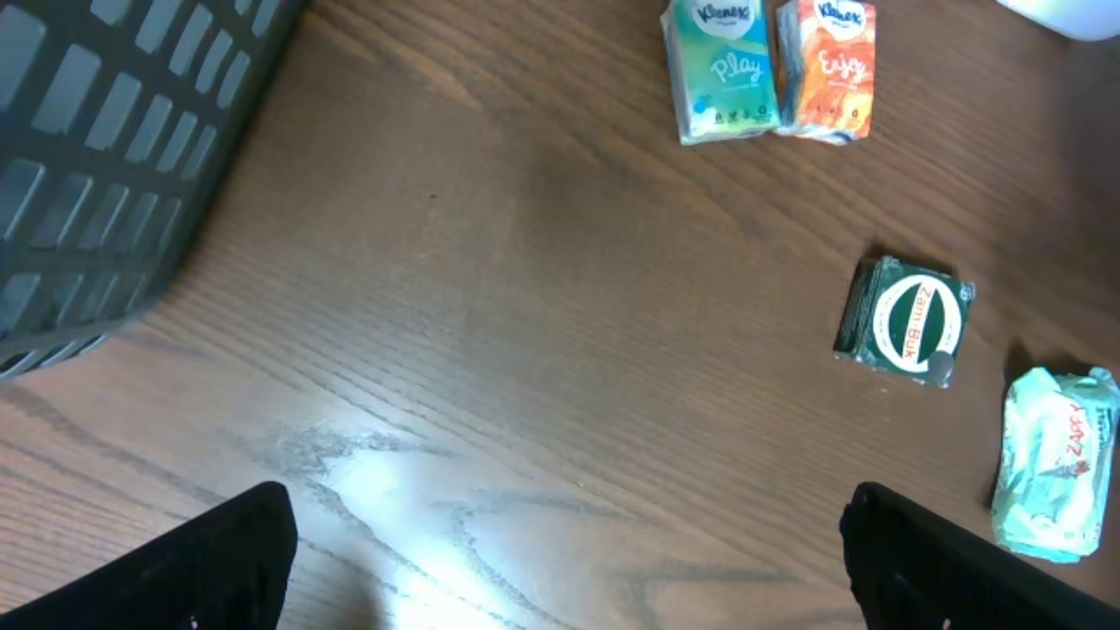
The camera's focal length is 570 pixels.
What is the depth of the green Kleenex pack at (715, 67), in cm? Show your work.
Real span ~ 5.3 cm
Opposite edges: (670, 74), (771, 60)
Apparent span = sqrt((771 - 670)**2 + (74 - 60)**2) = 102 px
Distance from the camera = focal length * real span / apparent span = 570 * 5.3 / 102 = 29.6 cm
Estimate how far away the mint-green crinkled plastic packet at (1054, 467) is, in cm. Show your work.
Real span ~ 10.9 cm
Opposite edges: (1043, 557), (1066, 376)
Apparent span = sqrt((1066 - 1043)**2 + (557 - 376)**2) = 182 px
Distance from the camera = focal length * real span / apparent span = 570 * 10.9 / 182 = 34.1 cm
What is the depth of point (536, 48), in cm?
31.9
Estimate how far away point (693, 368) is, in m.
0.335
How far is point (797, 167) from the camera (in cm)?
33.9
